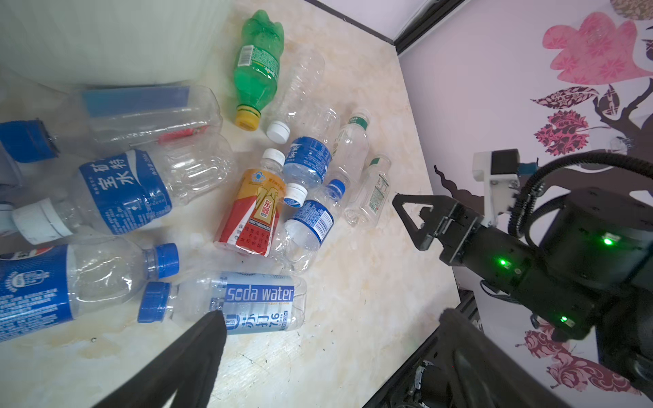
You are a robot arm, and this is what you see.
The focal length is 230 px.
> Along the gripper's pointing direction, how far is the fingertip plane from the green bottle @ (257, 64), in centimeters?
27.7
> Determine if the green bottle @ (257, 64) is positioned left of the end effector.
Yes.
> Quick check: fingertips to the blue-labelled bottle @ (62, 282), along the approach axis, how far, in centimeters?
6.0
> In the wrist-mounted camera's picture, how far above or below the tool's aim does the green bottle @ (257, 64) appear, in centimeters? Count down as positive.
-9.6
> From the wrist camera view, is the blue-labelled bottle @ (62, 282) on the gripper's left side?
Yes.
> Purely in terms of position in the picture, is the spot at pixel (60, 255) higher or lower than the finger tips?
Higher.
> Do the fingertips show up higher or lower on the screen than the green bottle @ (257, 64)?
Lower.
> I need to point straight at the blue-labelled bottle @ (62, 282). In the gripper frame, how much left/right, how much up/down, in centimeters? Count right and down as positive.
[-18.9, 3.8]
